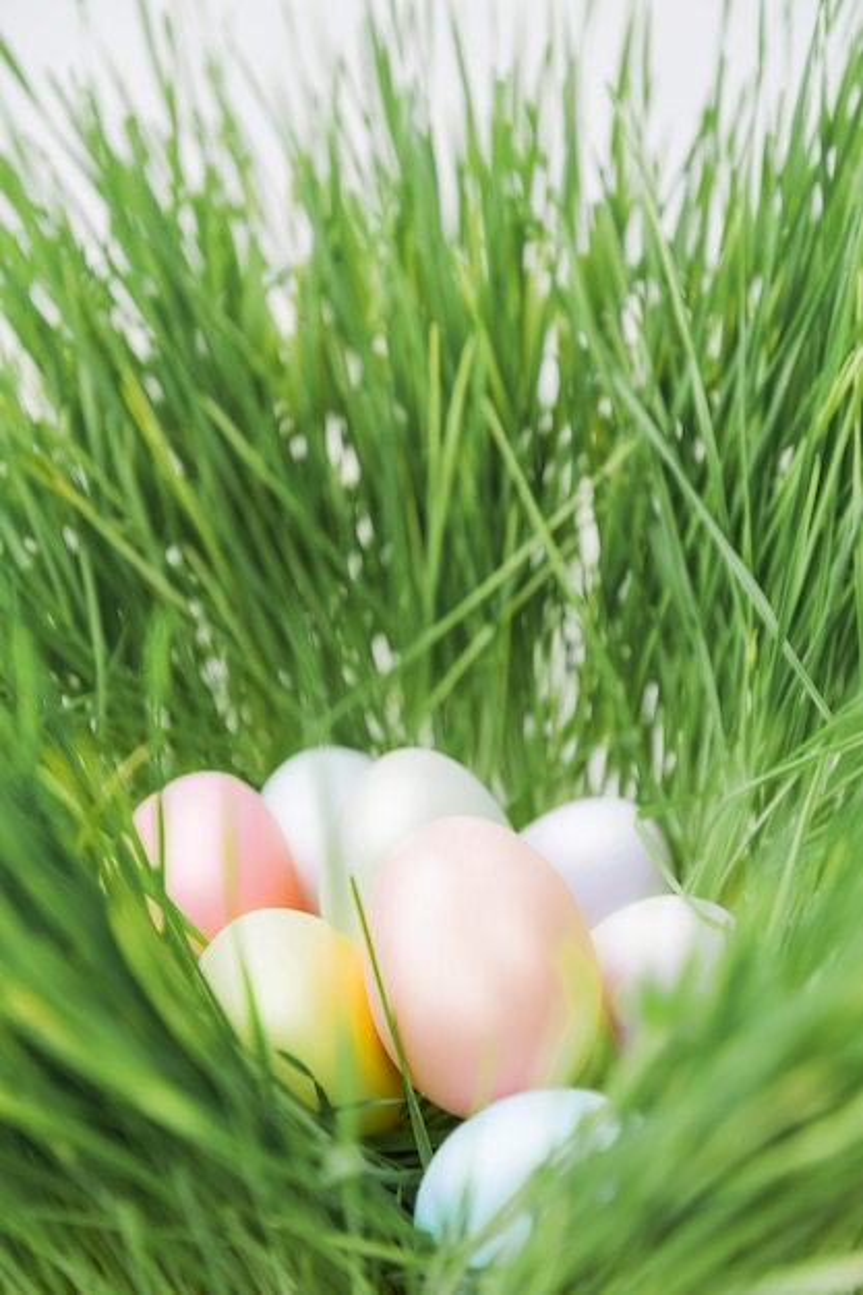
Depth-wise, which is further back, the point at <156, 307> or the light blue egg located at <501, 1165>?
the point at <156, 307>
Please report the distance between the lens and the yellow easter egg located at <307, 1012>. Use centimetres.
roughly 44.6 cm
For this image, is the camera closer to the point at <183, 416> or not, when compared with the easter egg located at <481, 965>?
no
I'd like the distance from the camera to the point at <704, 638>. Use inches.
roughly 22.0 in
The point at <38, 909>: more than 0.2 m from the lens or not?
yes
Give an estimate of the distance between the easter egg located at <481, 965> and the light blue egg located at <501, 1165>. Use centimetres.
roughly 4.5 cm
